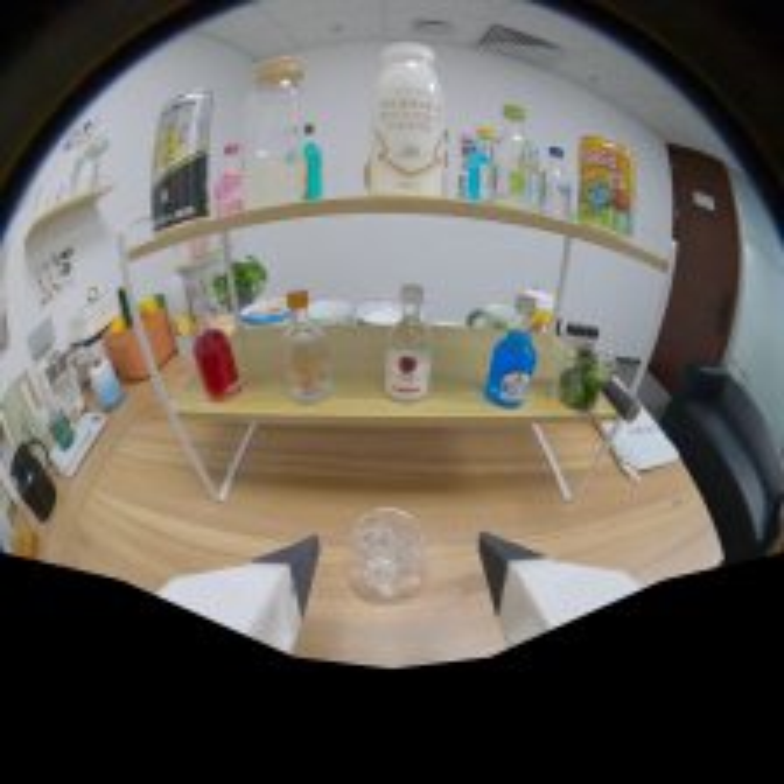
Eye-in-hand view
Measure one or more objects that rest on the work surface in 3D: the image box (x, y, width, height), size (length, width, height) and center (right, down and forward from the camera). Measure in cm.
1. clear glass cup: [346, 508, 81, 94], [7.5, 7.2, 7.8], [-0.6, 16.3, 26.4] cm

